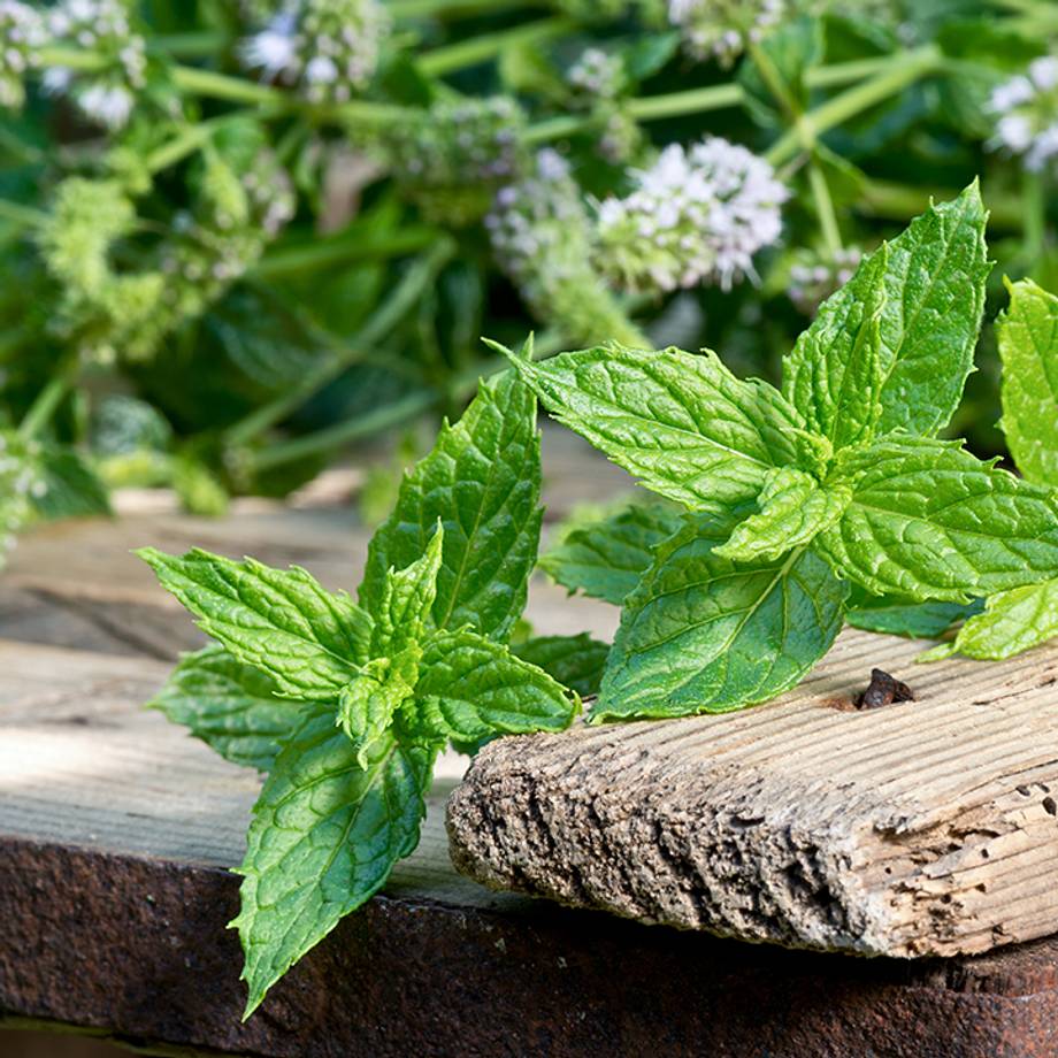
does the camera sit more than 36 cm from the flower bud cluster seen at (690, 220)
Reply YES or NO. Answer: YES
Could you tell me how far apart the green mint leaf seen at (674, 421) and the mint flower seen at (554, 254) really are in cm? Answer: approx. 19.0 cm
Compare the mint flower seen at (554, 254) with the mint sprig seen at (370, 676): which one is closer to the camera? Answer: the mint sprig
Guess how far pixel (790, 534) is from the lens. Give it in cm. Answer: approx. 40.0 cm
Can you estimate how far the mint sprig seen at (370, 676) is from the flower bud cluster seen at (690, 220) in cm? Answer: approx. 13.1 cm
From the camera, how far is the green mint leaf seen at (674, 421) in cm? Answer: approx. 41.0 cm
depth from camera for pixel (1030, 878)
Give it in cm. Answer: approx. 38.4 cm
